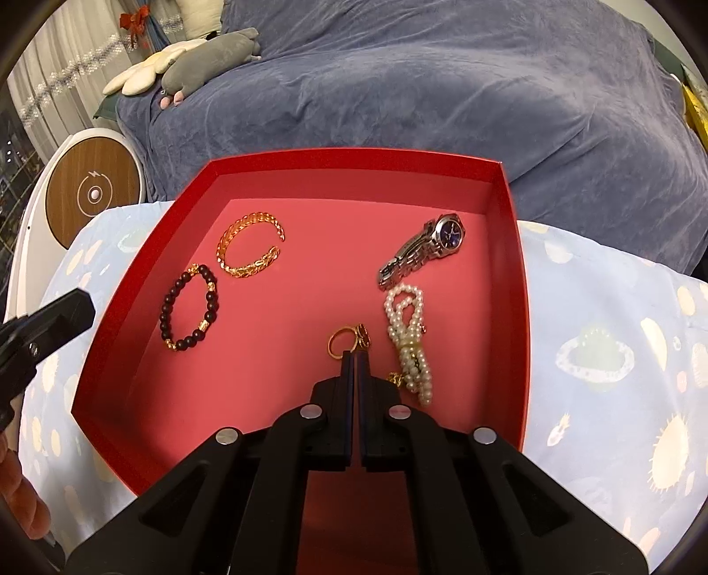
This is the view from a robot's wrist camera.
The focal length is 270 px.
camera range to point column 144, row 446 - 0.12 meters.
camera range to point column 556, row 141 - 0.41 meters.
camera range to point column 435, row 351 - 0.14 meters.
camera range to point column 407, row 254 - 0.17 meters.
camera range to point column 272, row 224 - 0.21 meters.
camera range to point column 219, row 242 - 0.20 meters.
